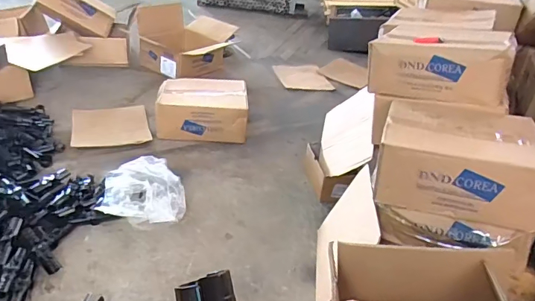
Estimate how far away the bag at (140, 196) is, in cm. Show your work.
Opposite edges: (94, 207), (186, 207)
True span ≈ 25.9 cm
Span in the image = 186 - 94 = 92 px
Focal length ≈ 440 px
Distance from the camera = focal length * true span / span in the image = 440 * 25.9 / 92 = 123.9 cm
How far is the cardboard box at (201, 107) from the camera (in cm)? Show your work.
Opposite edges: (155, 111), (248, 111)
True span ≈ 35.7 cm
Span in the image = 248 - 155 = 93 px
Distance from the camera = focal length * true span / span in the image = 440 * 35.7 / 93 = 168.9 cm
